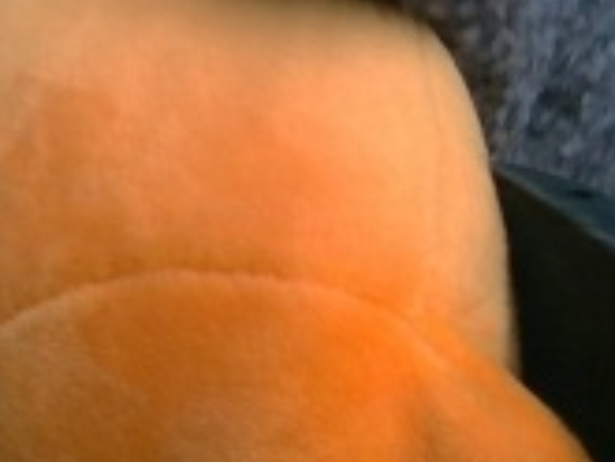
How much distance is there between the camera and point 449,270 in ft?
0.281

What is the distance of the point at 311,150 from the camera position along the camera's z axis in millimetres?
81

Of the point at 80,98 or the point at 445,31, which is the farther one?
the point at 445,31

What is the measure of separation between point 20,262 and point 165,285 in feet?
0.050

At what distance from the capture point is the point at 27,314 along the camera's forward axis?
0.244 ft

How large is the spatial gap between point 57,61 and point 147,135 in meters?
0.014

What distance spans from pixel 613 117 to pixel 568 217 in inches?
3.33

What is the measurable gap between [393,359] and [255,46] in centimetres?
3.5

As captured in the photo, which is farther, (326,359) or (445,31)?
(445,31)

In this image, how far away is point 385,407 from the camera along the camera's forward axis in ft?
0.237

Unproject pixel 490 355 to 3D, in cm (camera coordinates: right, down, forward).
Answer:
(1.8, 1.2, 8.9)

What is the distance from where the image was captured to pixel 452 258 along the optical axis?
0.087 meters

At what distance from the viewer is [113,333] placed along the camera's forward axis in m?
0.073

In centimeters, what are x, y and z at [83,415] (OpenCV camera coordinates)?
(-2.0, 1.7, 7.2)

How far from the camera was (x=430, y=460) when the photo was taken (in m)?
0.072

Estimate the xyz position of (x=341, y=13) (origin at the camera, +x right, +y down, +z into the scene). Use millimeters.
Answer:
(4, -24, 92)

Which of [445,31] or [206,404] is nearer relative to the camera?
[206,404]

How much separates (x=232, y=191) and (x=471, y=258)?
2.7cm

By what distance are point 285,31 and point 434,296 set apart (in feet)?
0.103

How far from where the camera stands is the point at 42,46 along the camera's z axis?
3.29 inches

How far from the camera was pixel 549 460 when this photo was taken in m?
0.075
